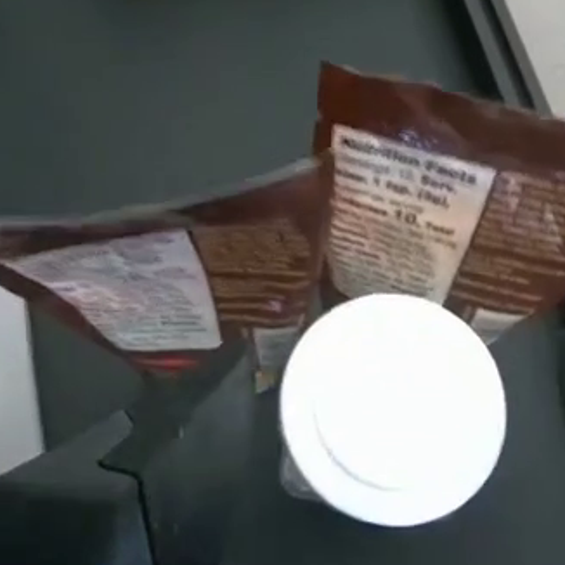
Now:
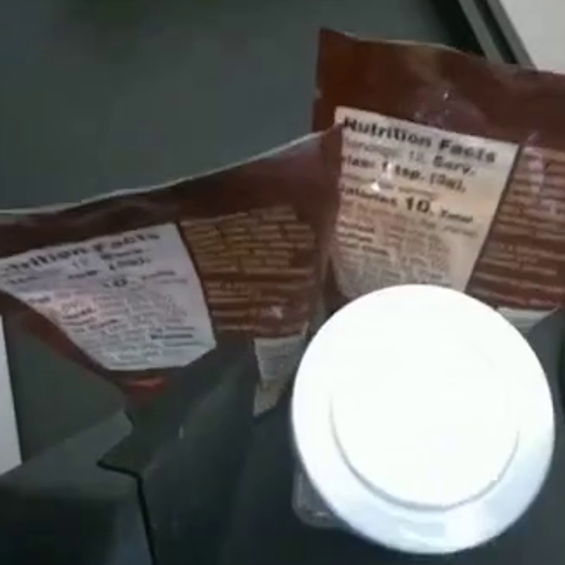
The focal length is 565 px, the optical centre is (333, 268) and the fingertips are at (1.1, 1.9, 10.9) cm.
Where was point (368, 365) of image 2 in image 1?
[348, 368]
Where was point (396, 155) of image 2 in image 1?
[387, 172]
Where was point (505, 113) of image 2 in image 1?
[485, 142]
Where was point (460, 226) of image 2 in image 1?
[443, 237]
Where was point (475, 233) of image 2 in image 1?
[457, 244]
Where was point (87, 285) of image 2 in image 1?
[107, 278]
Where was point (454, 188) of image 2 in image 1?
[439, 203]
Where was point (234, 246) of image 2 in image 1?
[239, 251]
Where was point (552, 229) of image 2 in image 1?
[526, 244]
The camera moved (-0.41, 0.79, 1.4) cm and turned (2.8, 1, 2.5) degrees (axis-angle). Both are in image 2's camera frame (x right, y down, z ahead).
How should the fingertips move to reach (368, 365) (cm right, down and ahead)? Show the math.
Match in image 1: (348, 368)
Lens distortion: small
Without the rotation = (348, 368) rotated by (-2.8, -1, -2.5) degrees = (343, 396)
Parallax in y = 396 - 365 = 31 px
Pixels from centre = 396 - 268 = 128 px
Depth = (focal length * move down - pixels from centre * move ahead) / parallax = (565 * 0.79 - 128 * 1.4) / 31 = (446.35 - 179.2) / 31 = 267.15 / 31 = 8.6 cm
Right of the camera = (x - centre x) * depth / focal length = (368 - 333) * 8.6 / 565 = 0.5 cm
Down from the camera = (y - centre y) * depth / focal length = (365 - 268) * 8.6 / 565 = 1.5 cm
Offset = (right, down, depth) - fingertips = (0.5, 1.5, 8.6) - (1.1, 1.9, 10.9) = (-0.6, -0.4, -2.3) cm
Between the fingers? maybe
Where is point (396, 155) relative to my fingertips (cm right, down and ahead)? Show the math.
Match in image 1: (387, 172)
Lens distortion: small
Without the rotation = (387, 172) rotated by (-2.8, -1, -2.5) degrees = (373, 198)
Parallax in y = 198 - 155 = 43 px
Pixels from centre = 198 - 268 = -70 px
Depth = (focal length * move down - pixels from centre * move ahead) / parallax = (565 * 0.79 - (-70) * 1.4) / 43 = (446.35 - (-98)) / 43 = 544.35 / 43 = 12.7 cm
Right of the camera = (x - centre x) * depth / focal length = (396 - 333) * 12.7 / 565 = 1.4 cm
Down from the camera = (y - centre y) * depth / focal length = (155 - 268) * 12.7 / 565 = -2.5 cm
Offset = (right, down, depth) - fingertips = (1.4, -2.5, 12.7) - (1.1, 1.9, 10.9) = (0.3, -4.4, 1.8) cm
Between the fingers? no
